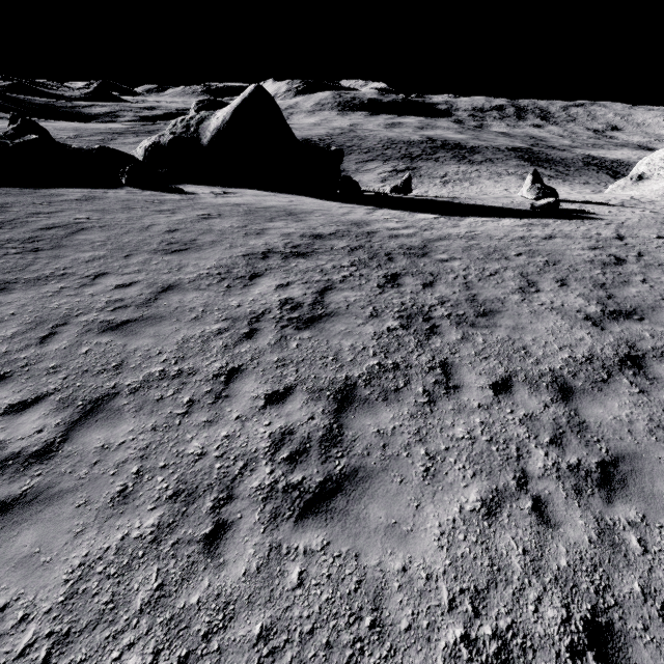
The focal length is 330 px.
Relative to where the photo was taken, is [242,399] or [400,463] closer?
[400,463]

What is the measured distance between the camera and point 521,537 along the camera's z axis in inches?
159

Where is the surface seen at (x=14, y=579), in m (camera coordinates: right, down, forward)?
(-3.37, 2.62, 3.52)

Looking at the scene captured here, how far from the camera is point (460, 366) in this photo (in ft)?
21.7

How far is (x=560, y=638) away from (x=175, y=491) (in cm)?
455

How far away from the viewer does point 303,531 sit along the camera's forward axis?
4.01 meters

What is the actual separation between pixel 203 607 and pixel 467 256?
11418mm

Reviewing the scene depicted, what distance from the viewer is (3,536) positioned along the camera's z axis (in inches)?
152

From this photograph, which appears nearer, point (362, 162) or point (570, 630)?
point (570, 630)

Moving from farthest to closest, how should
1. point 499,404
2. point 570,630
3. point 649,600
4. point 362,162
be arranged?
point 362,162 > point 499,404 > point 649,600 > point 570,630

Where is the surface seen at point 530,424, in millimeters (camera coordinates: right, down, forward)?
(3287, 1536, 5492)

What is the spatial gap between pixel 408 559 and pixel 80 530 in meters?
3.87

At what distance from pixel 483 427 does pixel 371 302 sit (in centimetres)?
418

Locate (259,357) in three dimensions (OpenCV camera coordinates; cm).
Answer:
(-144, 51, 662)

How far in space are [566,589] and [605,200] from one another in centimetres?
2966

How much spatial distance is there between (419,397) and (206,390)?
148 inches

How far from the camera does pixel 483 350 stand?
7090 mm

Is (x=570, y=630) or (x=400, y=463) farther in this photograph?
(x=400, y=463)

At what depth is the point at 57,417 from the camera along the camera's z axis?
5.25 m

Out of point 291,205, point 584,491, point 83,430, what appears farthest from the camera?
point 291,205

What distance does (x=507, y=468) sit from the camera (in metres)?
4.82

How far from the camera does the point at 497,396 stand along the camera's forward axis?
5.98 meters

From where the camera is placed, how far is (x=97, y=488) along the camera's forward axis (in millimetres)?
4363
